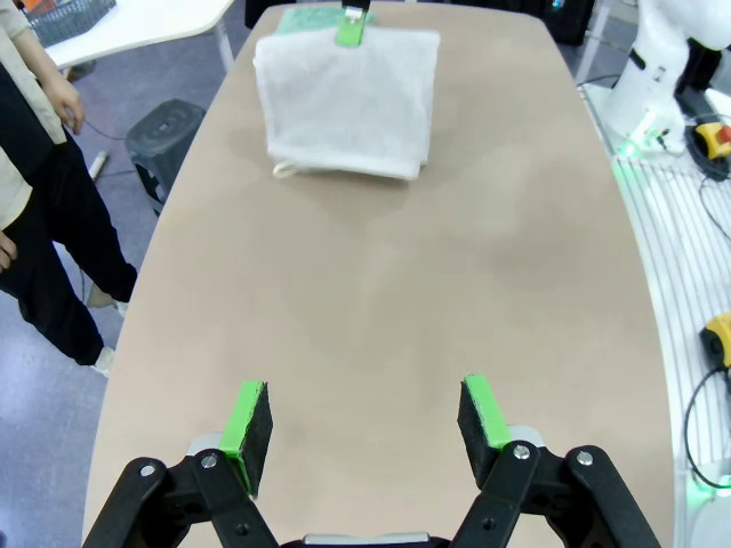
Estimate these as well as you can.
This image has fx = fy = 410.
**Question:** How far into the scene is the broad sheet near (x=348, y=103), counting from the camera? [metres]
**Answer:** about 0.411 m

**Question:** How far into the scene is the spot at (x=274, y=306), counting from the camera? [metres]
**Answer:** about 0.407 m

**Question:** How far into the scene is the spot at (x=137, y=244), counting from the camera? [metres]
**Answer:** about 1.505 m

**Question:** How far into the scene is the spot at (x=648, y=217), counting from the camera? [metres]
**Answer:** about 0.621 m

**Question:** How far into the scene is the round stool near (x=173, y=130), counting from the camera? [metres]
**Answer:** about 1.168 m

